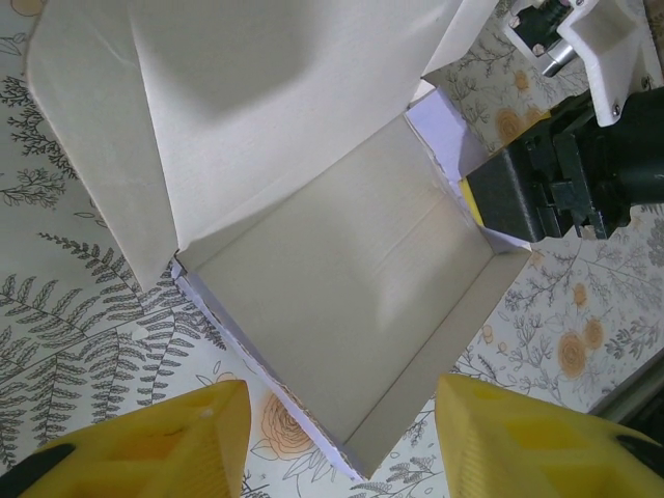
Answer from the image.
Which is farther from the spot the photo was taken from, the surface at [12, 267] or the surface at [455, 83]?
the surface at [455, 83]
Which is farther from the spot the photo was taken from, the surface at [460, 212] or the surface at [627, 100]?
the surface at [460, 212]
Which is farther from the spot the photo was taken from, the surface at [20, 368] or the surface at [487, 145]?
the surface at [487, 145]
